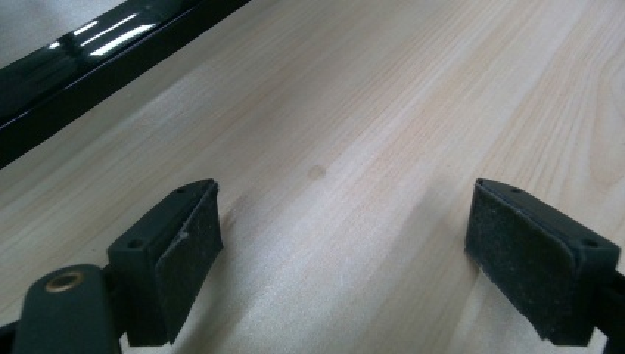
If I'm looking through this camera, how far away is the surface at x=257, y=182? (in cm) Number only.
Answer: 11.5
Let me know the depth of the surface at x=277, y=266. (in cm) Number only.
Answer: 10.1
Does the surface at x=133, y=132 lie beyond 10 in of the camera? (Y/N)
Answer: N
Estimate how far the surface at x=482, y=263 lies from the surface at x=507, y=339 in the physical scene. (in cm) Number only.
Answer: 2.2
